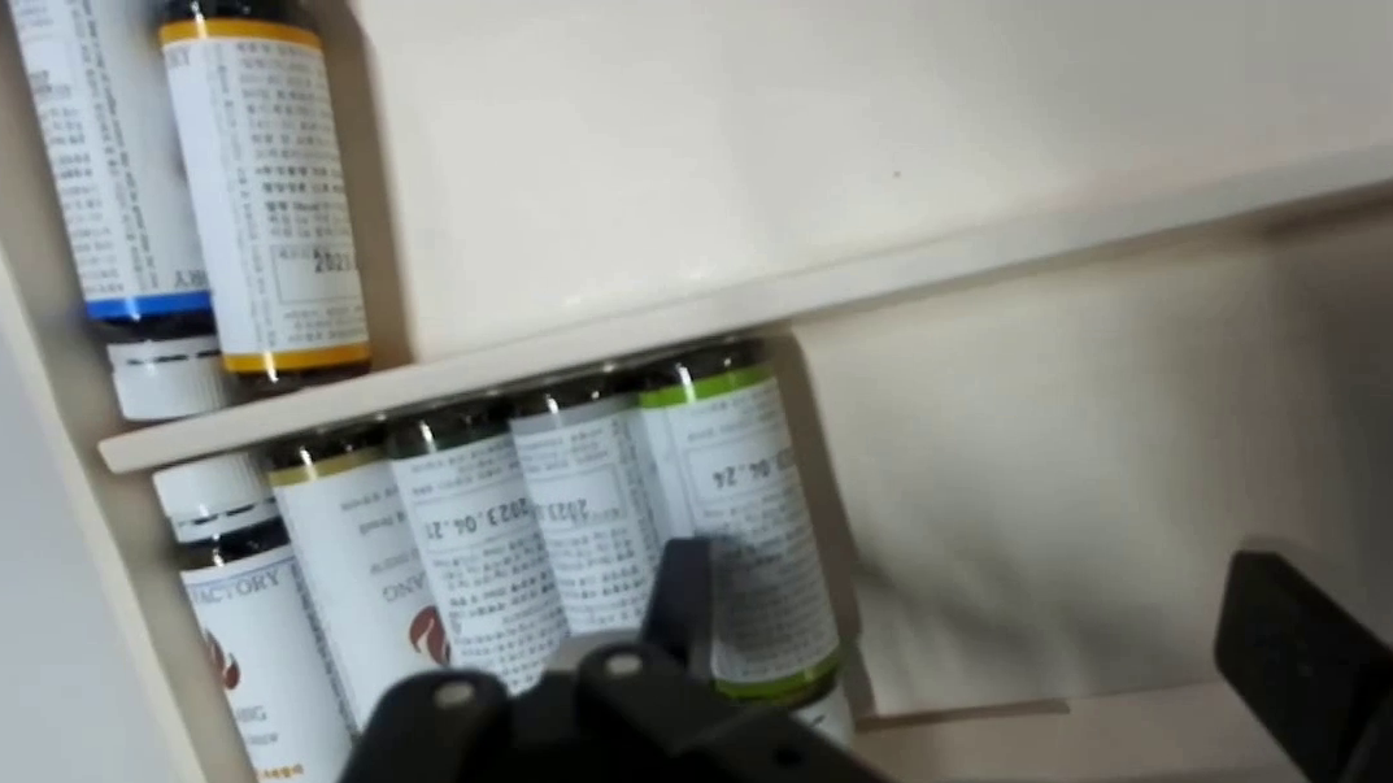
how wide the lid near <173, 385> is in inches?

0.8

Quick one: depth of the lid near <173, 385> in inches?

6.8

